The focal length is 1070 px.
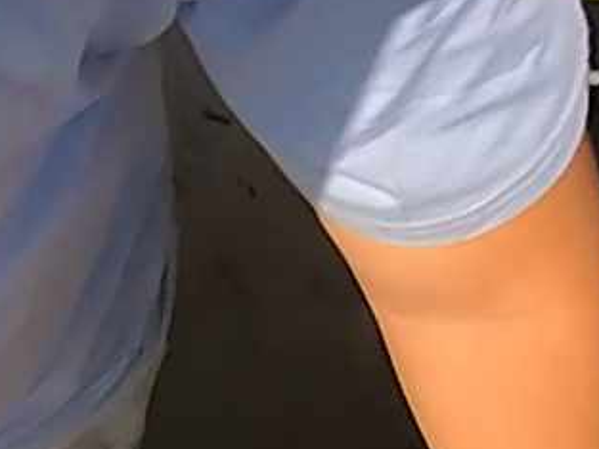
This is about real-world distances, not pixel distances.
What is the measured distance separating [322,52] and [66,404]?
13.59 inches

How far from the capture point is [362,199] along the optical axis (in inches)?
12.07

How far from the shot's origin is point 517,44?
28.9 centimetres

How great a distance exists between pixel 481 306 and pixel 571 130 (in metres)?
0.08

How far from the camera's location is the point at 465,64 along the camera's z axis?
281 mm

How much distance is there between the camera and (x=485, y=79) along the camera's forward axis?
0.955ft

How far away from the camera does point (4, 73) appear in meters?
0.23

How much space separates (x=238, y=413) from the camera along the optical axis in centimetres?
151.7

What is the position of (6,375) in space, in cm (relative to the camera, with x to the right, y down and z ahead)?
(-12.9, 6.6, 45.7)

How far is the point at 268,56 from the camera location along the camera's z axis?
0.837 ft

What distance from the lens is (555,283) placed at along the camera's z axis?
1.255ft

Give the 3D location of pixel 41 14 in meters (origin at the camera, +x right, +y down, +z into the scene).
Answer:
(-0.052, -0.043, 0.215)

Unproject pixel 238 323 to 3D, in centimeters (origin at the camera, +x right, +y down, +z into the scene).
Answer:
(-9.0, 14.6, 156.8)

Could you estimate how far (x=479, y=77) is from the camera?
0.29 metres

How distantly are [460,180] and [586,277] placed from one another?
0.10 meters
